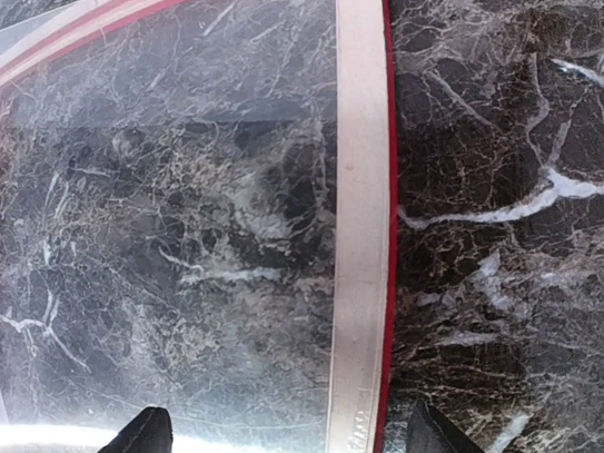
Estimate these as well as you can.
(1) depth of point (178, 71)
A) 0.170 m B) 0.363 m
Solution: A
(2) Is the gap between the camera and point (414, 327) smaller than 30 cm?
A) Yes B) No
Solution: A
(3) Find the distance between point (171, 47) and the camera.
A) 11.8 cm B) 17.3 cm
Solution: B
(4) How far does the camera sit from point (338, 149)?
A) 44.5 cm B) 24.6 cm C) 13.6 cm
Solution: C
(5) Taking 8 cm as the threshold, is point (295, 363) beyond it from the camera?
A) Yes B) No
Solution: A
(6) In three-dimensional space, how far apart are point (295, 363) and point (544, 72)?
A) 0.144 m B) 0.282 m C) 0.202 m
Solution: A
